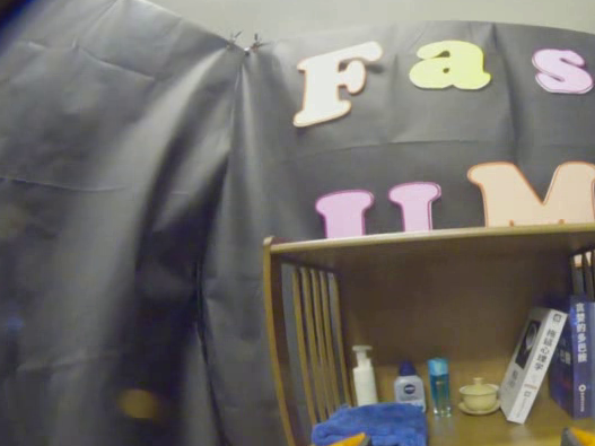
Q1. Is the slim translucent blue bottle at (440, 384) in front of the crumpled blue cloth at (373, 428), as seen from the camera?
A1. Nope.

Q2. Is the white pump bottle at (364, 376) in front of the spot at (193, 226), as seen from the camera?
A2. Yep.

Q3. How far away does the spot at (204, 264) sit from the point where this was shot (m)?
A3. The camera is 0.944 m from the spot at (204, 264).

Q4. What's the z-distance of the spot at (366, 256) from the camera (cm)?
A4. I'd say 60.9 cm.

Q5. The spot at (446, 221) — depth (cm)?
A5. It's roughly 80.3 cm from the lens.

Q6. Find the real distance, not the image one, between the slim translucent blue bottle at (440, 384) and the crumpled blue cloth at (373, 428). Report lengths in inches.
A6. They're about 9.0 in apart.

